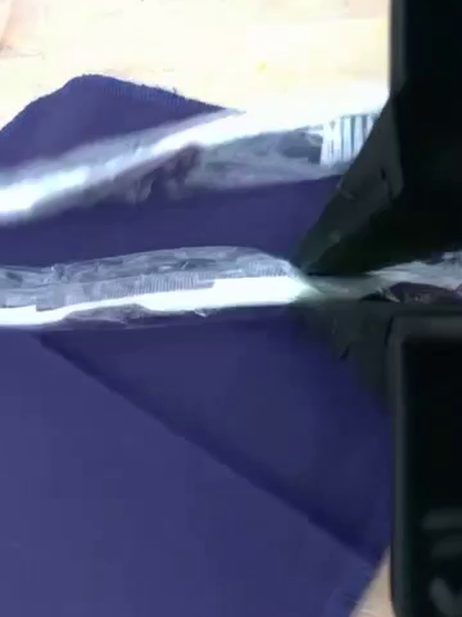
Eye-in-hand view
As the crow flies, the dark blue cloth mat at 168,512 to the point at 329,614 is 2 inches.
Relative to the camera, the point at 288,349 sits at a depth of 4 inches.
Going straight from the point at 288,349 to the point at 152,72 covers 5 inches.
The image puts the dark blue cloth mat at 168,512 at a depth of 4 inches.
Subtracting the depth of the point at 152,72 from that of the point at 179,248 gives -1 inch.
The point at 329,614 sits 4 inches from the camera.
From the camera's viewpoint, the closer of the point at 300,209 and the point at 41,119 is the point at 300,209.
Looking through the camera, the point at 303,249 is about 4 inches away.
